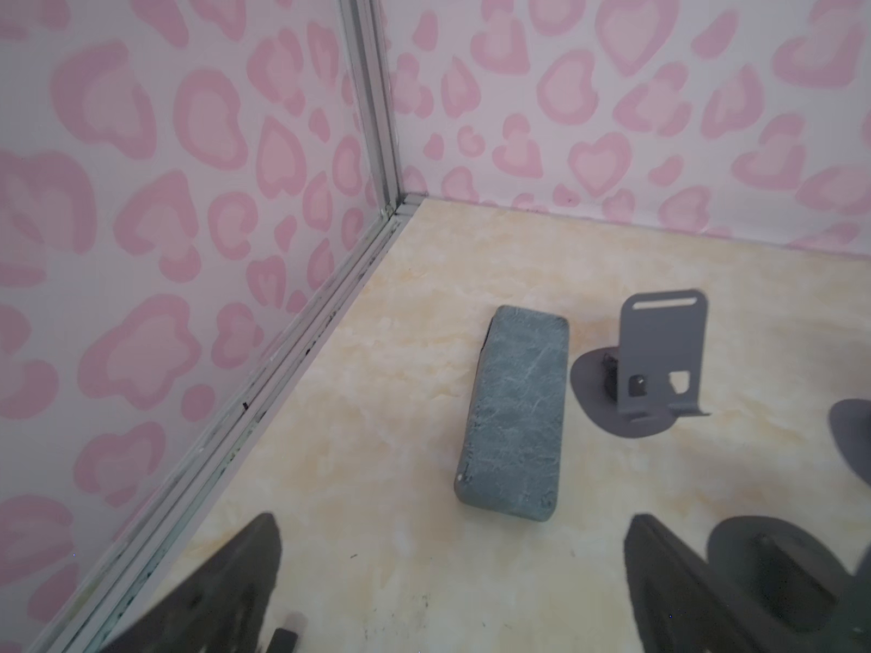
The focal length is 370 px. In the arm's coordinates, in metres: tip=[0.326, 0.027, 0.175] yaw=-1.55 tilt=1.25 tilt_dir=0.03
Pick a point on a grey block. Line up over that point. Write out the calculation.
Grey block: pixel (506, 479)
Going straight down, the gripper lands at: (461, 631)
Offset right in the image: about 0.030 m
Offset up in the image: about 0.069 m
Image right, in the arm's axes = (cos(yaw), sin(yaw)) = (cos(-1.55), sin(-1.55)) = (0.021, -1.000)
Image up, in the arm's axes = (-sin(yaw), cos(yaw)) = (1.000, 0.021)
Move = offset right * image right + offset up * image up = 0.030 * (0.021, -1.000) + 0.069 * (1.000, 0.021) = (0.070, -0.029) m
Target = tip + move = (0.326, 0.027) + (0.070, -0.029) = (0.396, -0.002) m
Distance to move = sqrt(0.070^2 + (-0.029)^2) = 0.076 m
Already lined up (within 0.02 m)? 0.076 >= 0.02, so no
